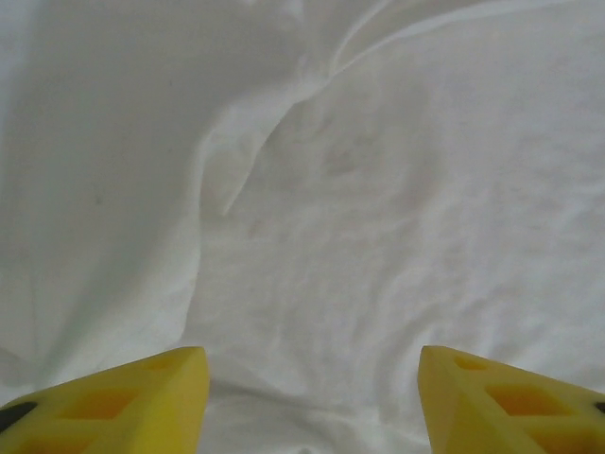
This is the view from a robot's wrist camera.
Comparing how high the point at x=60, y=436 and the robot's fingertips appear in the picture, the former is lower.
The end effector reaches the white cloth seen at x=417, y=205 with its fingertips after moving 5.0 cm to the right, 0.6 cm up and 9.4 cm forward.
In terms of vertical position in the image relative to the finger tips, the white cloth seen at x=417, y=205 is further up.
